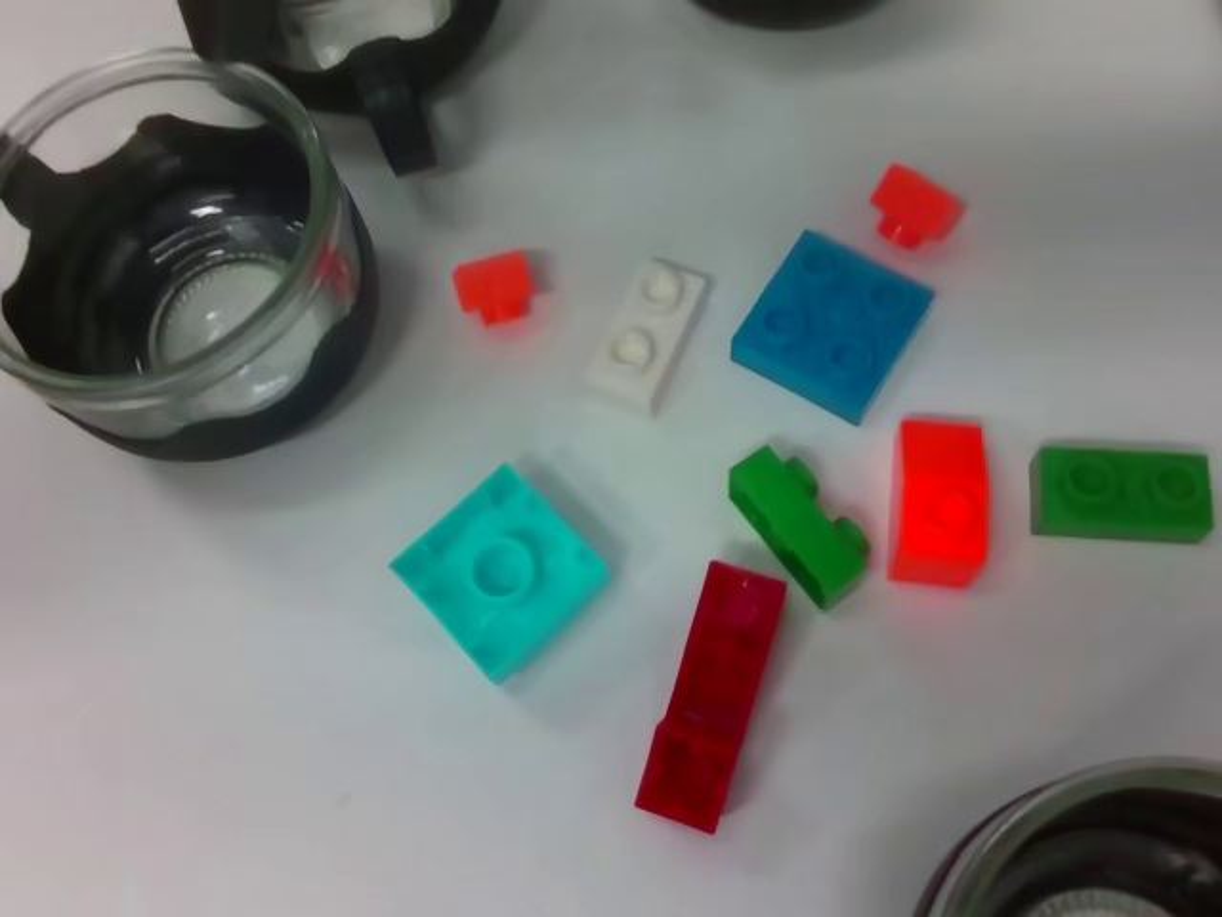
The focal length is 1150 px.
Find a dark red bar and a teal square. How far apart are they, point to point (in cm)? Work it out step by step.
Dark red bar: at (711, 694), depth ≈ 21.5 cm
Teal square: at (501, 570), depth ≈ 22.8 cm
Gap in the image plane ≈ 4.6 cm
Depth gap = 22.8 - 21.5 = 1.3 cm
Straight-line distance = sqrt(gap in the image plane^2 + depth gap^2) = sqrt(4.6^2 + 1.3^2) = 4.8 cm
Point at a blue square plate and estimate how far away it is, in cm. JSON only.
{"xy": [835, 321], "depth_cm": 23.9}
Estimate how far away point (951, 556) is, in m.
0.21
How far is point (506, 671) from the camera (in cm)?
22.1
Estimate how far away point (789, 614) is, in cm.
22.9
